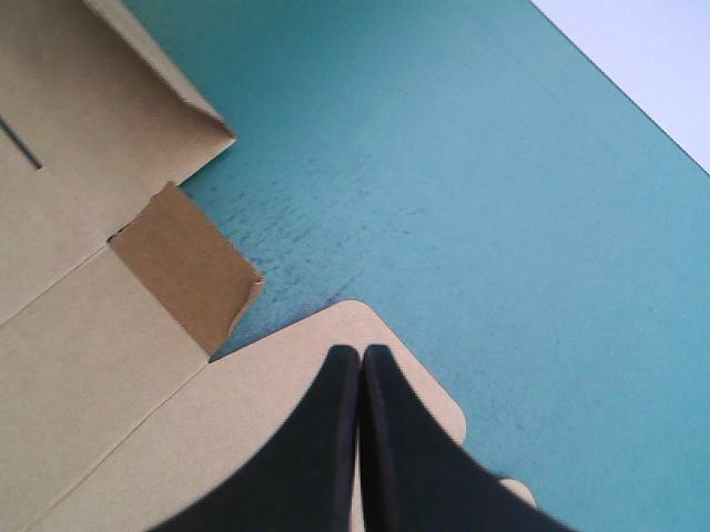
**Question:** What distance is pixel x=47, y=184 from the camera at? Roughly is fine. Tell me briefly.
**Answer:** From where the picture was taken, pixel x=47, y=184 is about 344 millimetres away.

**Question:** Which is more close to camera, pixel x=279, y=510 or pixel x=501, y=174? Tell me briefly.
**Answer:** Of pixel x=279, y=510 and pixel x=501, y=174, the shallower in depth is pixel x=279, y=510.

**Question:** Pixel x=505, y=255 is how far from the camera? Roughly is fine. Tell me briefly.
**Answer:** The distance from the camera to pixel x=505, y=255 is 414 millimetres.

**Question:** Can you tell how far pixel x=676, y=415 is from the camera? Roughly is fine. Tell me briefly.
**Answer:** Relative to the camera, pixel x=676, y=415 sits at a depth of 425 millimetres.

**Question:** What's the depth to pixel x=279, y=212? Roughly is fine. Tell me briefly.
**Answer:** The range from the camera to pixel x=279, y=212 is 378 millimetres.

